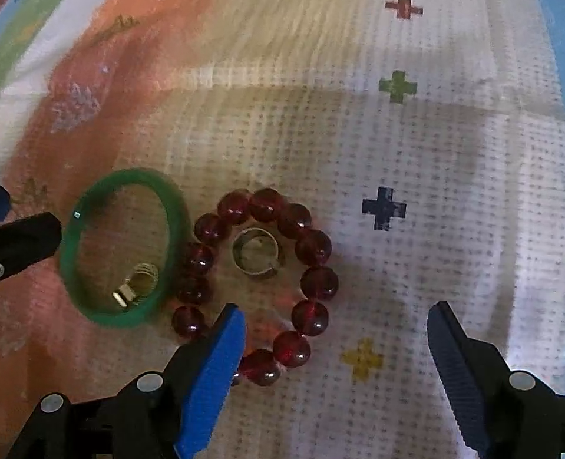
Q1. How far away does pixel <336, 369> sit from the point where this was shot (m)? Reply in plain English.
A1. The distance between the lens and pixel <336, 369> is 0.122 metres.

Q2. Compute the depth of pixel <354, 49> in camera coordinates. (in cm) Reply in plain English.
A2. From the viewpoint of this photo, pixel <354, 49> is 15.6 centimetres away.

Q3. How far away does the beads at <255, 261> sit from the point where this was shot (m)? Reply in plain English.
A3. From the viewpoint of this photo, the beads at <255, 261> is 0.141 metres away.

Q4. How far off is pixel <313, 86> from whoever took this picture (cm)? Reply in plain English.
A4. The distance between the lens and pixel <313, 86> is 15.4 centimetres.

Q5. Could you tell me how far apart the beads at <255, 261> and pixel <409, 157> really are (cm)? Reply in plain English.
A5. A straight line from the beads at <255, 261> to pixel <409, 157> would be 7.3 centimetres long.

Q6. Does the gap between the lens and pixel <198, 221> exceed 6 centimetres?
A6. Yes

